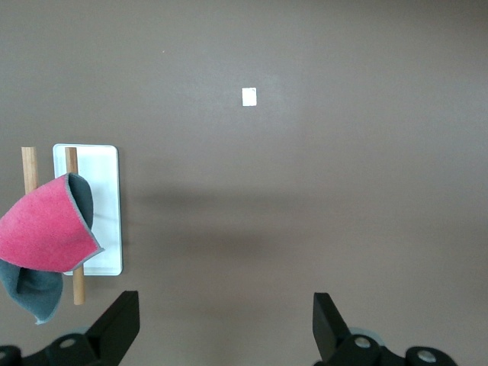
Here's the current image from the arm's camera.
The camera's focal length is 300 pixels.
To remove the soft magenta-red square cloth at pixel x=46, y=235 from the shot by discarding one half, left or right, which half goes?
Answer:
left
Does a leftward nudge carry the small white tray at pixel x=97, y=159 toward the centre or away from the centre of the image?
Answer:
away from the centre
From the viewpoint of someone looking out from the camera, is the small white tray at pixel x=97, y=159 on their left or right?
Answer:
left
